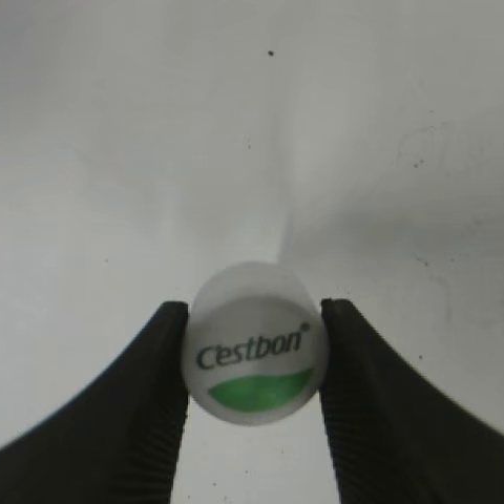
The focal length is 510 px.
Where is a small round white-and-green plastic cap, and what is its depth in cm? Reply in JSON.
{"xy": [255, 357], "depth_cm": 9.9}
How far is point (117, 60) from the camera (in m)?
0.136
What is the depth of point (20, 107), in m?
0.139
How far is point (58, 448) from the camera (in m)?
0.066
